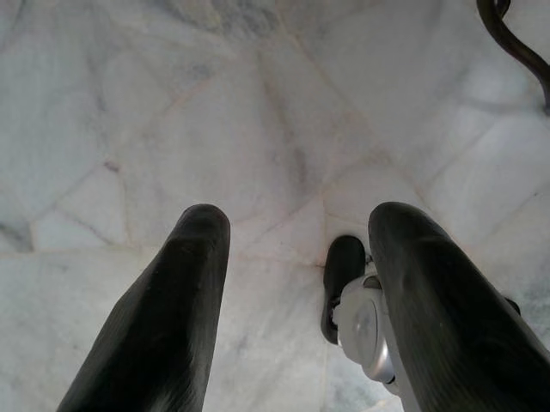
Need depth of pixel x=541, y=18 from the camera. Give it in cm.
63.8 centimeters
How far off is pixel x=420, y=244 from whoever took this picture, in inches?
3.0 inches
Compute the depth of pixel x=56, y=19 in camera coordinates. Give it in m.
0.707 meters
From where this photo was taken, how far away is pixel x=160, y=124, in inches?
26.8 inches
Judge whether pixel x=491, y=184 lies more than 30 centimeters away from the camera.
Yep
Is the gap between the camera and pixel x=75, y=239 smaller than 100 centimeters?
Yep
